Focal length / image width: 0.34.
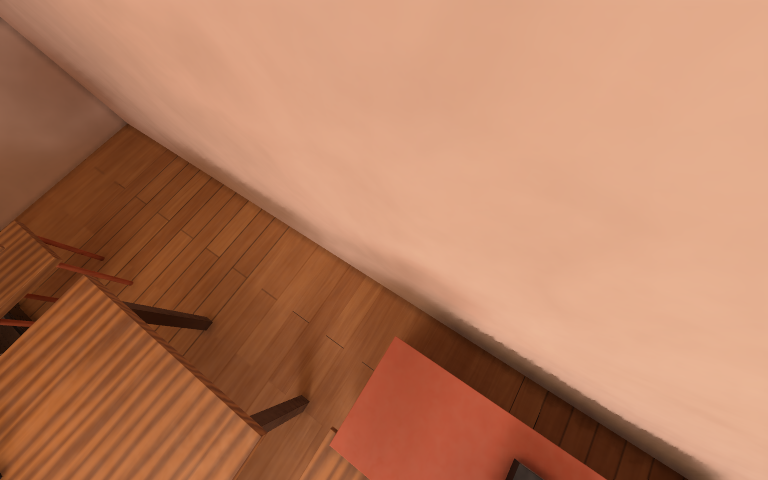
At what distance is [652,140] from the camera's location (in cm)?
24.8

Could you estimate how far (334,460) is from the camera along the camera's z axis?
1.04 metres

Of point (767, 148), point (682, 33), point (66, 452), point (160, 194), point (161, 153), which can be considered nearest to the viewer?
point (682, 33)

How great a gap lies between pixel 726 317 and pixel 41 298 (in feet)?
9.57

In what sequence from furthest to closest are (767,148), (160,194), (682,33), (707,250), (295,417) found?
(160,194), (295,417), (707,250), (767,148), (682,33)

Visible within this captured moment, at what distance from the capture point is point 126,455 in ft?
2.86

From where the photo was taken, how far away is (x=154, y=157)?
226.2cm

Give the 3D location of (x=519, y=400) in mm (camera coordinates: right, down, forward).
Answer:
(711, 843, 1496)

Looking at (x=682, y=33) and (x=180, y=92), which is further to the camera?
(x=180, y=92)

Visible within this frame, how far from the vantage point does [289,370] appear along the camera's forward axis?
162.0cm

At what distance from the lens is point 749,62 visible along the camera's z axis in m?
0.18

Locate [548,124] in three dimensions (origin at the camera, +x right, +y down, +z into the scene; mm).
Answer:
(168, -118, 290)

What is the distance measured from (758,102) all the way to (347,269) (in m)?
1.72

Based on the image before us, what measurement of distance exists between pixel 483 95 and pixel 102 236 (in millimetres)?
2720

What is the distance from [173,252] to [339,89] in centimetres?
205.8

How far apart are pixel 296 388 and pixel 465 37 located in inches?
69.08

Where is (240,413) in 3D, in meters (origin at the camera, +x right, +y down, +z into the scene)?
(-0.458, 0.554, 0.909)

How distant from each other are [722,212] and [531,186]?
16.9 cm

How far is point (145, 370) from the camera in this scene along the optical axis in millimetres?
960

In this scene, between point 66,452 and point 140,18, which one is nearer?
point 140,18

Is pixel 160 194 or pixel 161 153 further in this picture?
pixel 161 153

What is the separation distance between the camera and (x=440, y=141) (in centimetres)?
40.2

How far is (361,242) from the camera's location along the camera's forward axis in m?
1.16
